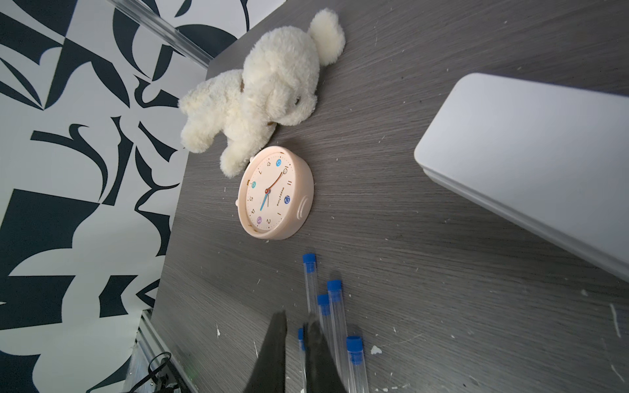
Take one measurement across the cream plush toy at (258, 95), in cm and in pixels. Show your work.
Actual span ≈ 27.3 cm
Edges: (190, 151), (341, 29)
Apparent span = √((341 − 190)² + (151 − 29)²) = 194 px
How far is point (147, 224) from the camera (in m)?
0.603
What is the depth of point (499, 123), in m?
0.134
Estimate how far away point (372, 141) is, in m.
0.250
